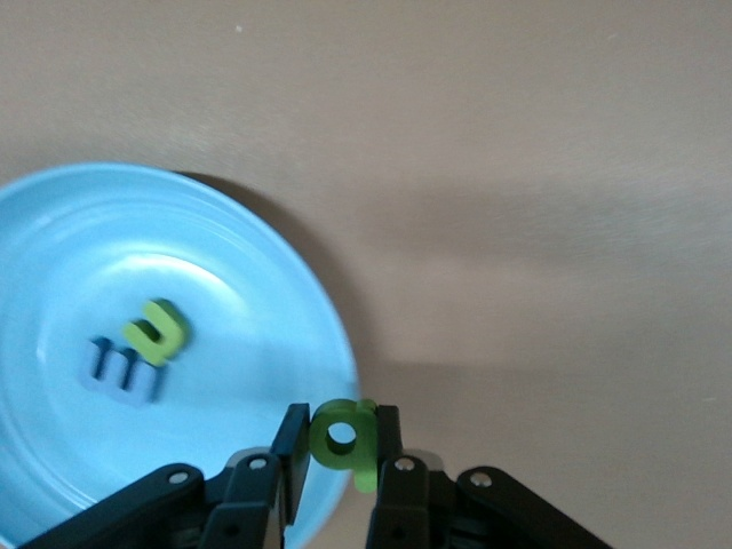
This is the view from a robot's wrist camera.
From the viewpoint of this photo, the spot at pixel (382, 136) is 19.2cm away.
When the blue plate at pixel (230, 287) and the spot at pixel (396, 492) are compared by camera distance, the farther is the blue plate at pixel (230, 287).
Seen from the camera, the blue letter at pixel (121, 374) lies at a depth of 20.4cm.
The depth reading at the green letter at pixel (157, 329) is 20.6cm.
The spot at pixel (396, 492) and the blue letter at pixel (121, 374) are 15.8cm apart.
